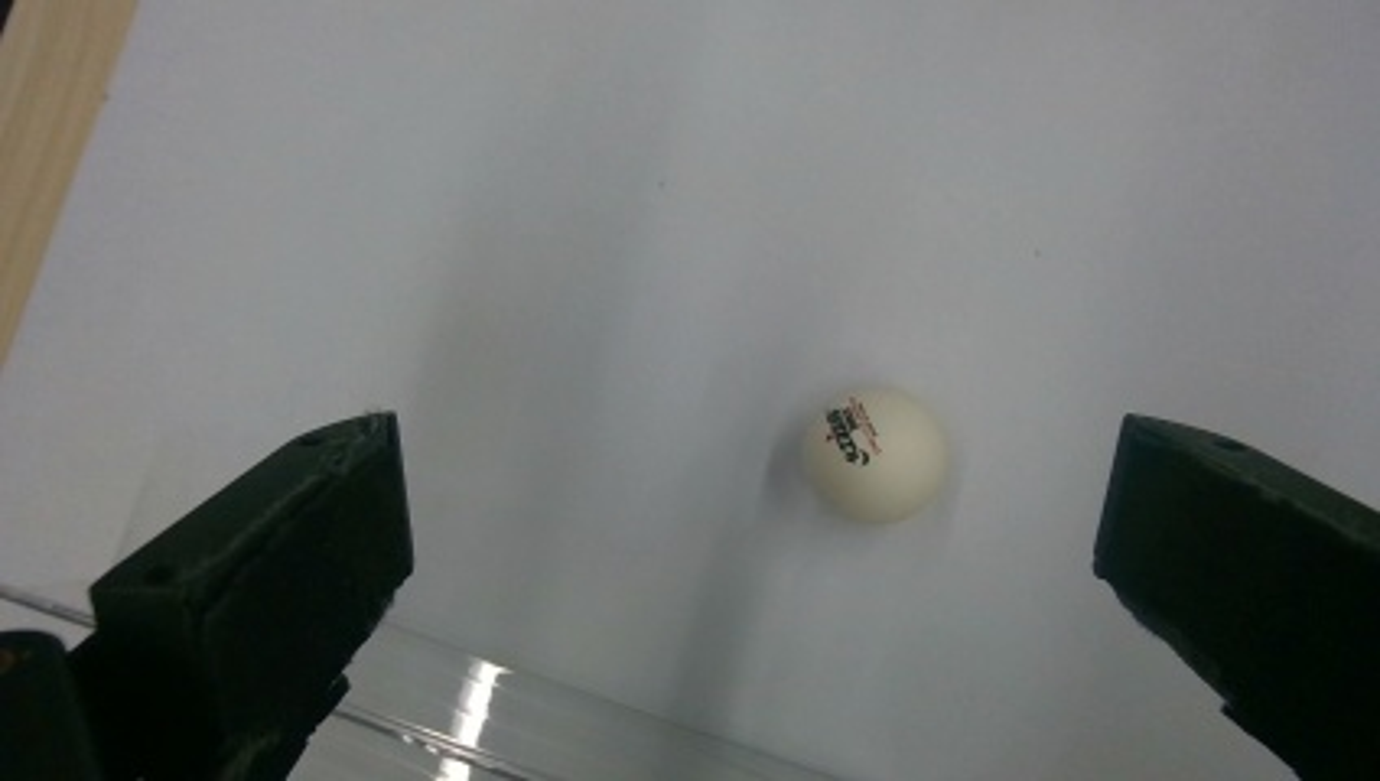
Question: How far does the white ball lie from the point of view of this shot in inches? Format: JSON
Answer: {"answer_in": 7.5}

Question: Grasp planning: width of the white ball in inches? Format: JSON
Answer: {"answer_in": 1.5}

